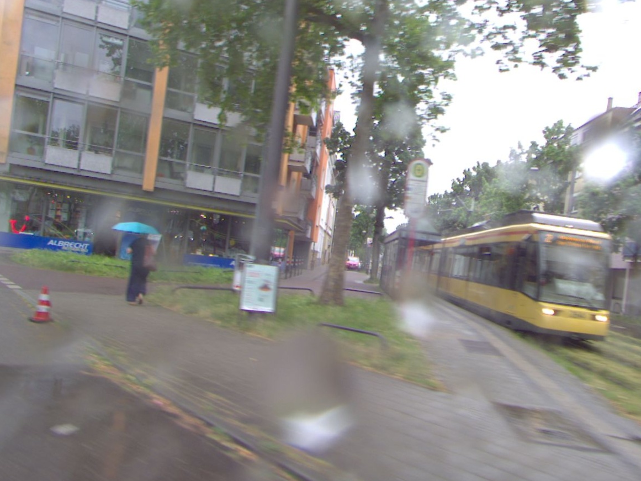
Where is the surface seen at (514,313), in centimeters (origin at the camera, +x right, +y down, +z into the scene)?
(509, 184, 1382)

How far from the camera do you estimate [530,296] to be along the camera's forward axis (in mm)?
13137

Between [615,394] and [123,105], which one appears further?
[123,105]

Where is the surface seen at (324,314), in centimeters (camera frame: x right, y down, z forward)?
(10, 156, 1194)

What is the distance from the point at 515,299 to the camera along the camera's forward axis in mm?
13939

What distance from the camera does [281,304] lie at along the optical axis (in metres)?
12.7

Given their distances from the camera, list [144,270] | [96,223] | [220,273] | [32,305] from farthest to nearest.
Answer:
1. [96,223]
2. [220,273]
3. [144,270]
4. [32,305]

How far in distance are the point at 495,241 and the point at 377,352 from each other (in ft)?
30.2

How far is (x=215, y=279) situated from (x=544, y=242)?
11.9 meters

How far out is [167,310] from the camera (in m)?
12.0

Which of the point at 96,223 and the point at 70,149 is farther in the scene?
the point at 96,223

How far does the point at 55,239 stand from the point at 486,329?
2212cm

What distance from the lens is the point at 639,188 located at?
87.2 feet

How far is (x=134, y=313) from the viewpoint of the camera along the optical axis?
35.8 ft

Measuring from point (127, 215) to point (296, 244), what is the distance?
21.0 metres

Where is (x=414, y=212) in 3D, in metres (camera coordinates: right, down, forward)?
(2.26, -0.63, 12.83)

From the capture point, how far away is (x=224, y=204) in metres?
24.2

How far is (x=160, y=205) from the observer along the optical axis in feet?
76.6

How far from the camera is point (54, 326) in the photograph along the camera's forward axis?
8.54 m

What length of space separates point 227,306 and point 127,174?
12.9 m

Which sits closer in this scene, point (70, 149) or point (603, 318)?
point (603, 318)

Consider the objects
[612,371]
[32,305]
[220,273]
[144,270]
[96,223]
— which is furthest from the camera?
[96,223]

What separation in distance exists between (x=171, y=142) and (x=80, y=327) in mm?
15932
